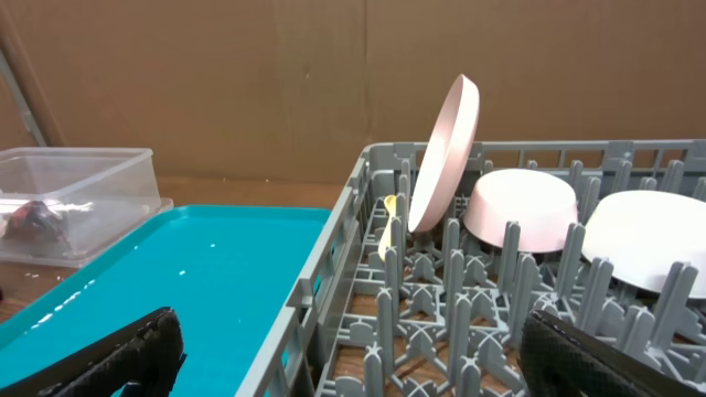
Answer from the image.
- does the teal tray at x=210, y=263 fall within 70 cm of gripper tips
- Yep
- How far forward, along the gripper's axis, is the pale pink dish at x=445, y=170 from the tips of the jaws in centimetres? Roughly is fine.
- About 24 cm
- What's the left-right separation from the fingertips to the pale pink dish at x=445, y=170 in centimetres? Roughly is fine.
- 9 cm to the right
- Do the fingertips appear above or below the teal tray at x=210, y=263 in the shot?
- Below
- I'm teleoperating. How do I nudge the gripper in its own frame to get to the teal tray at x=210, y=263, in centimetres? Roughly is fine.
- 18 cm to the left, 19 cm down, 30 cm forward
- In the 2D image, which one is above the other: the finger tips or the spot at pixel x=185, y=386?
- The finger tips
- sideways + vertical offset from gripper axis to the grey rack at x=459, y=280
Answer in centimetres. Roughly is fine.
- 9 cm to the right, 12 cm down
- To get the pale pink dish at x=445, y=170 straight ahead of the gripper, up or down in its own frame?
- Down
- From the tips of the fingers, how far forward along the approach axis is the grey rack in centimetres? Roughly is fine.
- About 17 cm
